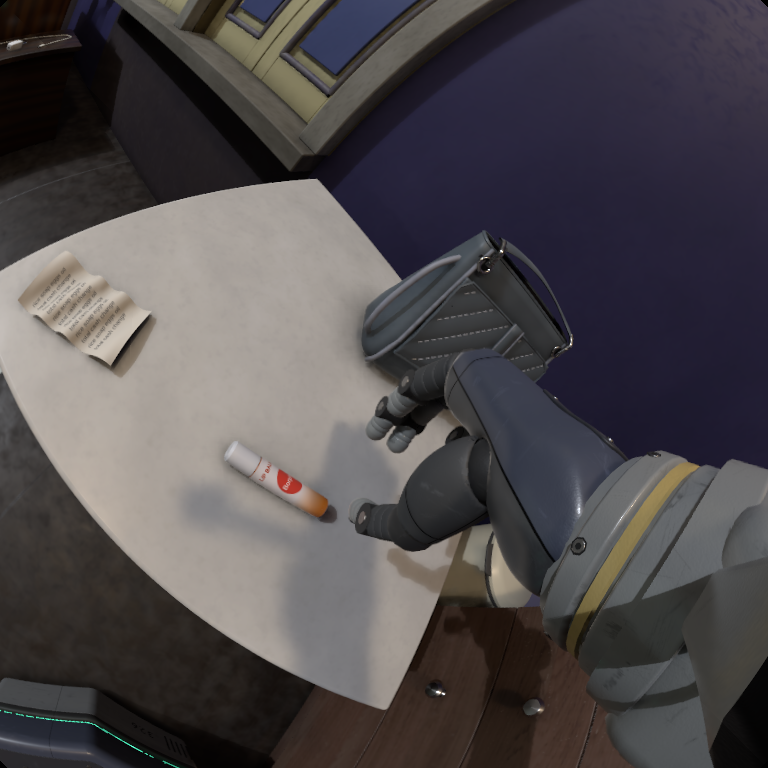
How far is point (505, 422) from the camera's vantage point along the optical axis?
0.299 feet

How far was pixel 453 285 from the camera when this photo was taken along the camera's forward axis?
0.291 metres

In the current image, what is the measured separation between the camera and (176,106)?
0.509 meters

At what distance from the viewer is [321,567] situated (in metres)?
0.227

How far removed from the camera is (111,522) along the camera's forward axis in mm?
137

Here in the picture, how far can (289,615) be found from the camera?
0.191 m

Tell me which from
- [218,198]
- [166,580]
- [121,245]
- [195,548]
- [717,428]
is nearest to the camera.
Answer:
[166,580]

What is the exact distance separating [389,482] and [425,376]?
183 millimetres

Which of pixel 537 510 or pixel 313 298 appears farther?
pixel 313 298

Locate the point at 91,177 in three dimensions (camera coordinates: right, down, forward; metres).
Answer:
(-0.901, -0.636, 0.555)

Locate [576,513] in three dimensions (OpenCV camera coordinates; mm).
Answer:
(43, 29, 60)

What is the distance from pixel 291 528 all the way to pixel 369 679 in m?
0.162

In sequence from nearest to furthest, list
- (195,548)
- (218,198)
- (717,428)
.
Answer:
(195,548), (218,198), (717,428)

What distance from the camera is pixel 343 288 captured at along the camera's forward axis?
37.7cm

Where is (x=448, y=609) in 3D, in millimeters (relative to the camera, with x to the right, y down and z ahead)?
(131, 459, 541)

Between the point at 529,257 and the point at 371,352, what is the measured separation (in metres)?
0.325

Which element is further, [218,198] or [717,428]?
[717,428]

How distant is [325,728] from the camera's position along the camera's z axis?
15.14 inches

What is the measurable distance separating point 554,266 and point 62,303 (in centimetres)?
60.6

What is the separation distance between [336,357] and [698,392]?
0.666m

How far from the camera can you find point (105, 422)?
0.156 metres

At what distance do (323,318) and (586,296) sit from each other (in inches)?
16.67

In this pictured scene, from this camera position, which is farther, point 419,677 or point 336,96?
point 419,677
